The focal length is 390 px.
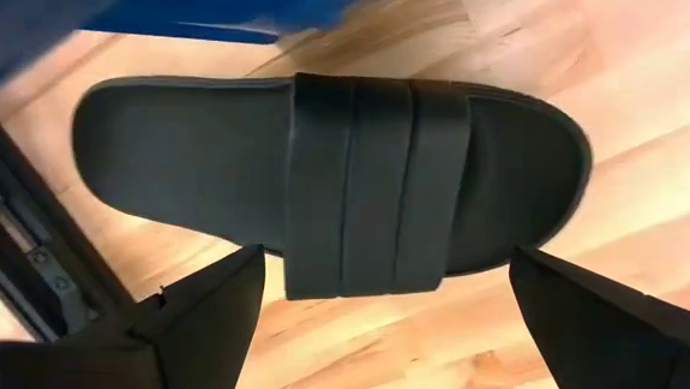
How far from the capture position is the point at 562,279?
8.2 centimetres

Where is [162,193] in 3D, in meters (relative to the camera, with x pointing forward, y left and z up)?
(0.226, 0.105, 0.000)

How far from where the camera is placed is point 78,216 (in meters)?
0.273

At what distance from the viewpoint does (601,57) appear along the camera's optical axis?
181mm

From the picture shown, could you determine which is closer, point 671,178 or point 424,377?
point 671,178

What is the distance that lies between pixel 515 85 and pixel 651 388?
6.31 inches

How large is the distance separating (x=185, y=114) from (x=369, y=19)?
108mm

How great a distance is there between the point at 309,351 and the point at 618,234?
20.3 centimetres

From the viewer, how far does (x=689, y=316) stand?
0.064 metres

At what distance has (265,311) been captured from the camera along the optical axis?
0.259 m

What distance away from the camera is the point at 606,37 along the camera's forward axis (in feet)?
0.584

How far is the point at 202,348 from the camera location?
7.2 cm

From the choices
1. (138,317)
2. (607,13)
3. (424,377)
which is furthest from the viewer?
(424,377)

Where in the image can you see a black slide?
[325,179]

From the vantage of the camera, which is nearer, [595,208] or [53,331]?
[595,208]

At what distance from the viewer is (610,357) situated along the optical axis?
7.0 centimetres

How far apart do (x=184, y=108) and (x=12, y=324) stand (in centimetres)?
25.3

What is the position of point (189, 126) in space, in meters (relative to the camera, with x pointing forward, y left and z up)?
(0.210, 0.084, 0.036)
